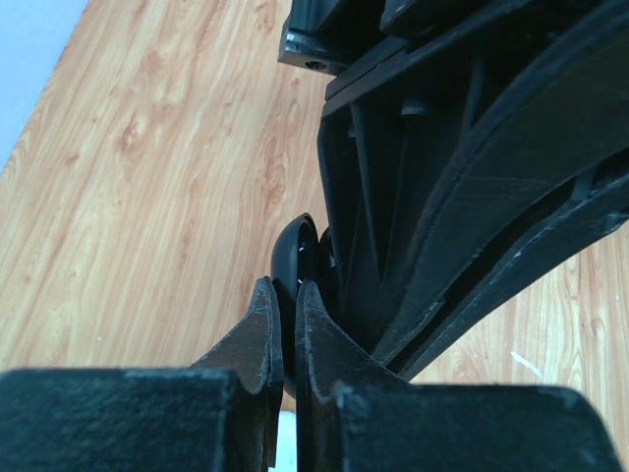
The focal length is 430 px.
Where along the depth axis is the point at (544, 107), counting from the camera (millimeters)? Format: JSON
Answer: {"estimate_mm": 54}
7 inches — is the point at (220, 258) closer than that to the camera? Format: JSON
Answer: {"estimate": false}
